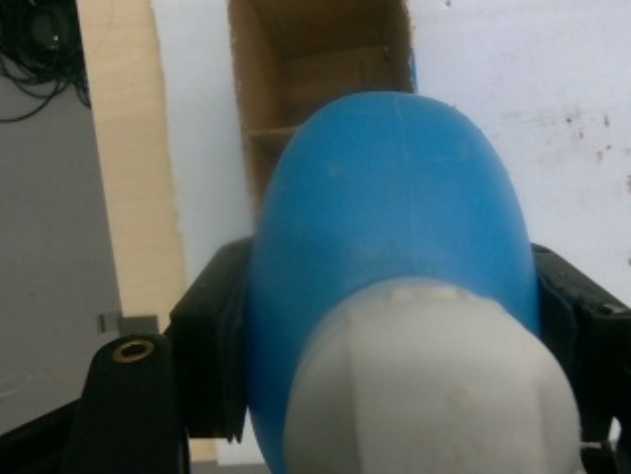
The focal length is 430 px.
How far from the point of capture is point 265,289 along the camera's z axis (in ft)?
0.271

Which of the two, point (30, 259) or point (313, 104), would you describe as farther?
point (30, 259)

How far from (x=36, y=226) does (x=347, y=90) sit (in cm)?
102.5

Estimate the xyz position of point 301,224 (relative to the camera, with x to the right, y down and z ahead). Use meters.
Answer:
(-0.002, -0.002, 0.080)

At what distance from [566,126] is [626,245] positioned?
0.118 meters

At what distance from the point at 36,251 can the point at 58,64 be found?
46.5 centimetres

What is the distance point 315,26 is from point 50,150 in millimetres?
998

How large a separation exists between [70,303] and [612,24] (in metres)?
1.193

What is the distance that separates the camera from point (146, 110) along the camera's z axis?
42.5 centimetres

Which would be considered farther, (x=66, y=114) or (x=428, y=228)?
(x=66, y=114)

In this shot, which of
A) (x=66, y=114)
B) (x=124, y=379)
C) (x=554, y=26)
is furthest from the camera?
(x=66, y=114)

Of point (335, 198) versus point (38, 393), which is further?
point (38, 393)

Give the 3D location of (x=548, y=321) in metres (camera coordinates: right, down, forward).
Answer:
(0.046, 0.017, 0.083)

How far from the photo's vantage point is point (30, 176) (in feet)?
3.623

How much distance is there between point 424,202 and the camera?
76mm

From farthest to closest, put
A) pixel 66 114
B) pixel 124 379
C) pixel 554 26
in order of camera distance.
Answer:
pixel 66 114 > pixel 554 26 > pixel 124 379

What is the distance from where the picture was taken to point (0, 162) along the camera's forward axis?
3.658 ft

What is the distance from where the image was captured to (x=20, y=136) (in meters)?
1.103

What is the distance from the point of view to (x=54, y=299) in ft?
3.628

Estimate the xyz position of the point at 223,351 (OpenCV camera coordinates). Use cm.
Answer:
(-1.6, 2.0, 7.6)

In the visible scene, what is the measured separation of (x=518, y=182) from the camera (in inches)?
14.80

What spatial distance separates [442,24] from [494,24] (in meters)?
0.045

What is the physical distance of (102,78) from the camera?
16.98 inches
